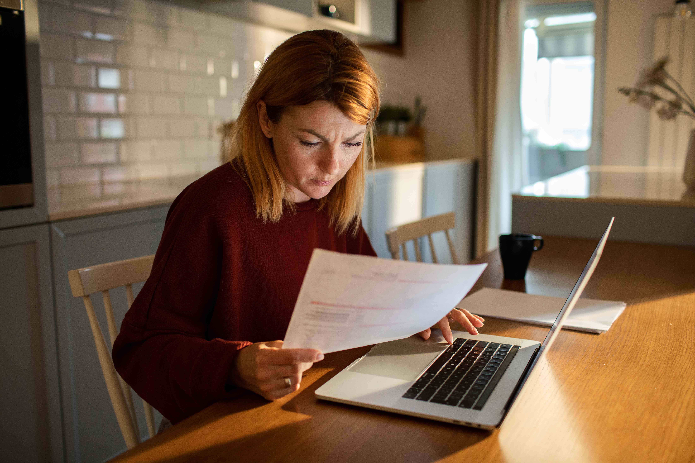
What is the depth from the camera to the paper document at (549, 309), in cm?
124.4
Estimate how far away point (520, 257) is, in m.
1.505
